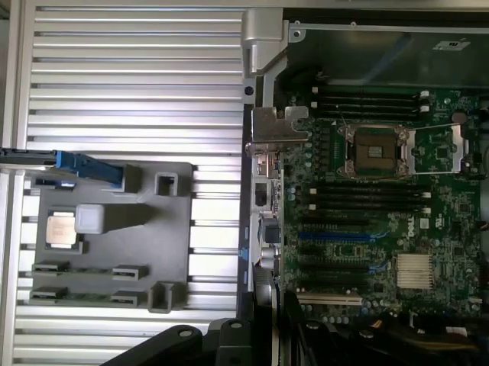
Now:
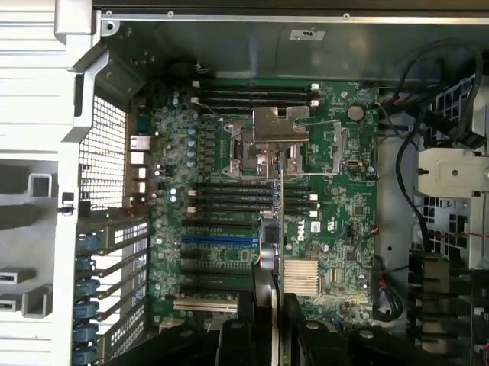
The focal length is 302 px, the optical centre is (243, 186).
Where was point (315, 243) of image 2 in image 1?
[425, 239]
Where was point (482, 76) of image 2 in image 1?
out of view
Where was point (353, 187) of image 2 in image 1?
[458, 187]
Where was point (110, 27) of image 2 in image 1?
[296, 34]
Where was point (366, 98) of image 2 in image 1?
[467, 105]
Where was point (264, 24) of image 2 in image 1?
[425, 35]
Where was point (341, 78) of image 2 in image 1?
[444, 87]
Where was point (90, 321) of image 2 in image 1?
hidden
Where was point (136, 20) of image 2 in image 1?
[319, 29]
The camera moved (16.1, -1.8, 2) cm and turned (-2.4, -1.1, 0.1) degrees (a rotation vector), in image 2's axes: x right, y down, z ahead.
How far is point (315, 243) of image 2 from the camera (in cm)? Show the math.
In image 1: (425, 239)
Lens distortion: small
Corrected for the turn = (425, 239) rotated by (2.4, 1.1, -0.1) degrees = (432, 226)
Shift in x = 432 − 315 = 117 px
Pixels from centre = 432 − 243 = 189 px
Depth = (focal length × move right − pixels from centre × move ahead) ÷ shift = (302 × 16.1 − 189 × 2) ÷ 117 = (4862.2 − 378) ÷ 117 = 4484.2 ÷ 117 = 38.3 cm
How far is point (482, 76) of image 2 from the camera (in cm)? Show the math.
In image 1: out of view, so can't triangulate
Estimated depth ≈ 27.9 cm
